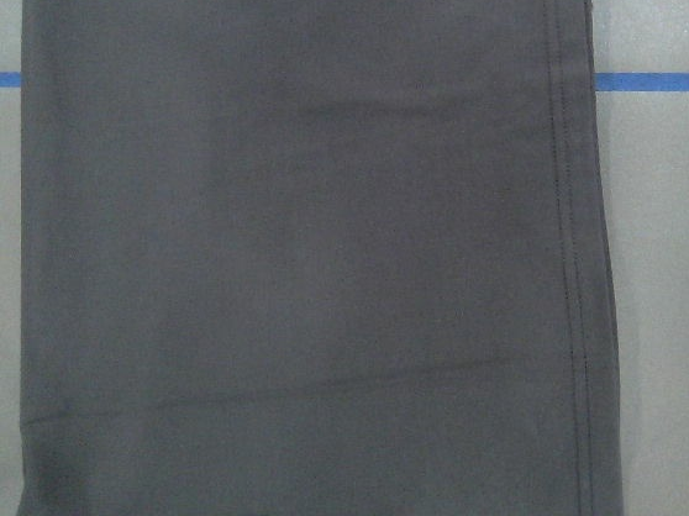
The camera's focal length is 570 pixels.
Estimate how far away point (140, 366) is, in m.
0.339
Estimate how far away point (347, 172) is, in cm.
32.5
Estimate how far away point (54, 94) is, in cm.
36.1
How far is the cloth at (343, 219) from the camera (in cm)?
34.4
